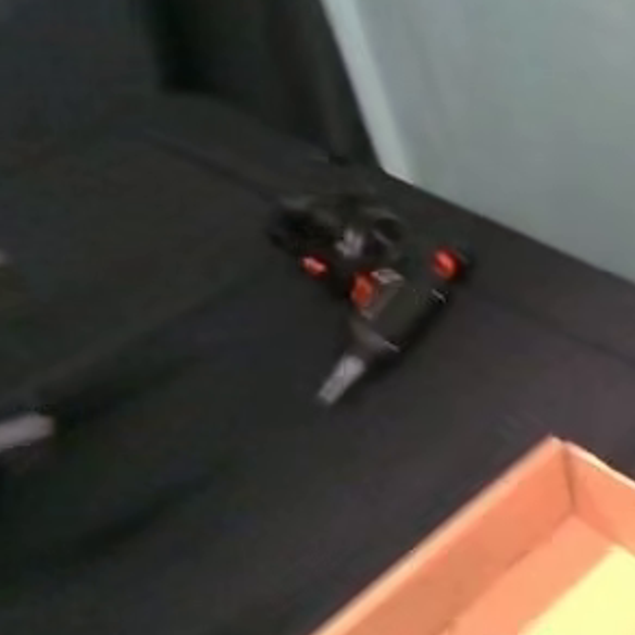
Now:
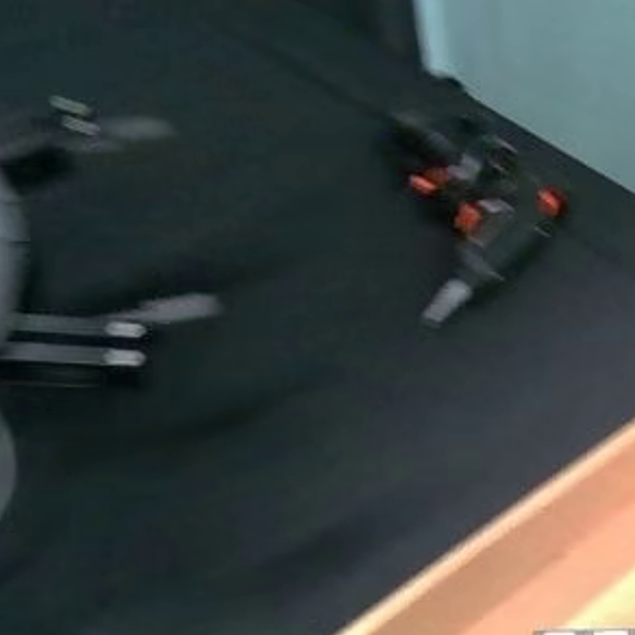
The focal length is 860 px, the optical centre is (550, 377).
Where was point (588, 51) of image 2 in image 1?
[521, 103]
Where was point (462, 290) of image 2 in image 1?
[355, 365]
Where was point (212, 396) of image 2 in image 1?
[111, 508]
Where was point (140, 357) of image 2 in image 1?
out of view
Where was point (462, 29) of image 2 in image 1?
[405, 101]
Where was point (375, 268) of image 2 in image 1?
[277, 355]
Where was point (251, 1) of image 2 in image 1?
[170, 110]
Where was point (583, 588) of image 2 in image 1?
out of view
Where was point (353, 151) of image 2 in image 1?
[261, 241]
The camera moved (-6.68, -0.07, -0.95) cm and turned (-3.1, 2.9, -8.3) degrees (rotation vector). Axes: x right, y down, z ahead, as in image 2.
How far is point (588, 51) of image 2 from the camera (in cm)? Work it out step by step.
Match in image 1: (521, 103)
Lens distortion: small
Corrected for the turn = (521, 103) rotated by (3.1, -2.9, 8.3) degrees = (521, 46)
Parallax in x = 521 - 588 = -67 px
Pixels from centre = 521 - 550 = -29 px
Depth = (focal length × move right - pixels from centre × move ahead) / parallax = (860 × (-6.68) - (-29) × (-0.95)) / (-67) = (-5744.8 - 27.55) / (-67) = -5772.35 / (-67) = 86.2 cm
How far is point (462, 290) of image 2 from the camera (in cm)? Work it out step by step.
Match in image 1: (355, 365)
Lens distortion: small
Corrected for the turn = (355, 365) rotated by (3.1, -2.9, 8.3) degrees = (315, 286)
Parallax in x = 315 - 462 = -147 px
Pixels from centre = 315 - 550 = -235 px
Depth = (focal length × move right - pixels from centre × move ahead) / parallax = (860 × (-6.68) - (-235) × (-0.95)) / (-147) = (-5744.8 - 223.25) / (-147) = -5968.05 / (-147) = 40.6 cm
